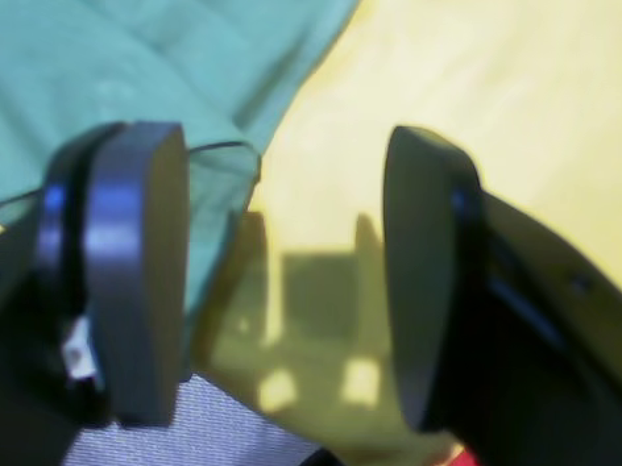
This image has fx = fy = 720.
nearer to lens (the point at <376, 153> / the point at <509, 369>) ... The point at <509, 369>
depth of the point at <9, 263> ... 8.5 centimeters
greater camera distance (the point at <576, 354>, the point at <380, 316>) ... The point at <380, 316>
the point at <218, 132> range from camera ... 24.8 centimeters
